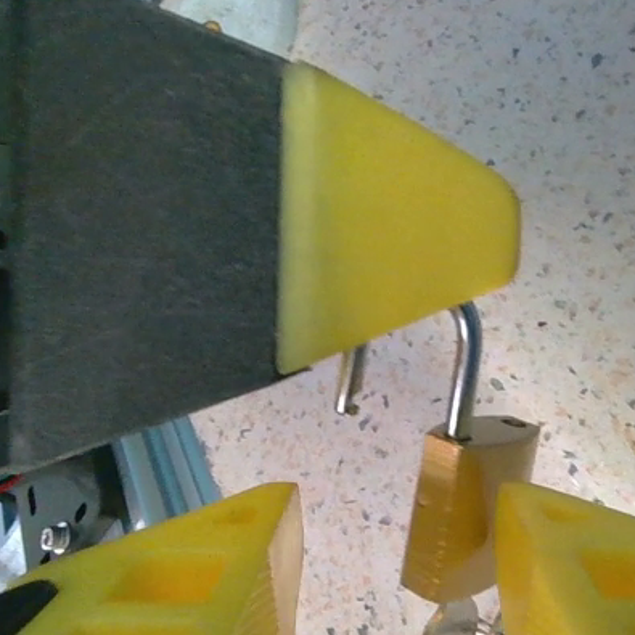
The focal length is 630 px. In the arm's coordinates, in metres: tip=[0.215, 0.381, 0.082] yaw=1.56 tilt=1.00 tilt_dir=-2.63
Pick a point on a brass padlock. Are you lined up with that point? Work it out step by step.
Brass padlock: pixel (463, 508)
Going straight down, the gripper lands at: (397, 515)
Offset right in the image: about 0.011 m
Offset up in the image: about 0.001 m
Image right, in the arm's axes = (cos(yaw), sin(yaw)) = (cos(1.56), sin(1.56)) = (0.011, 1.000)
Image up, in the arm's axes = (-sin(yaw), cos(yaw)) = (-1.000, 0.011)
Move = offset right * image right + offset up * image up = 0.011 * (0.011, 1.000) + 0.001 * (-1.000, 0.011) = (-0.001, 0.011) m
New position = tip + move = (0.215, 0.381) + (-0.001, 0.011) = (0.214, 0.392) m
Distance to move = sqrt((-0.001)^2 + 0.011^2) = 0.011 m
Lined up (within 0.02 m)? 0.011 < 0.02, so yes
